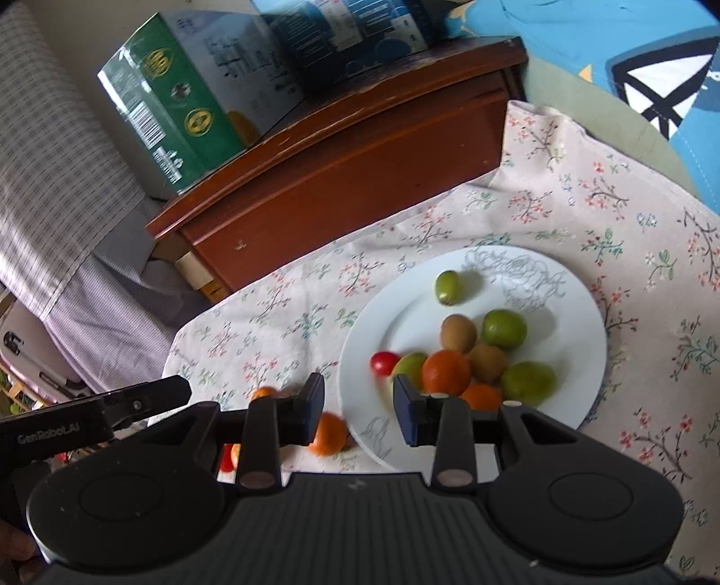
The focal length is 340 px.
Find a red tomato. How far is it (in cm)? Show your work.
Position in the image: (383, 362)
Endpoints: (374, 375), (389, 351)
Apparent span = sqrt((389 - 374)**2 + (375 - 351)**2) = 28 px
Actual span ~ 2.2 cm
Depth = focal length * actual span / apparent span = 340 * 2.2 / 28 = 26.7 cm
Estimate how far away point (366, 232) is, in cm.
39.9
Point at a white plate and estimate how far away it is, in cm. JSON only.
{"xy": [581, 287], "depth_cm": 20.8}
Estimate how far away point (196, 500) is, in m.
0.047
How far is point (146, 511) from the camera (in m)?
0.041
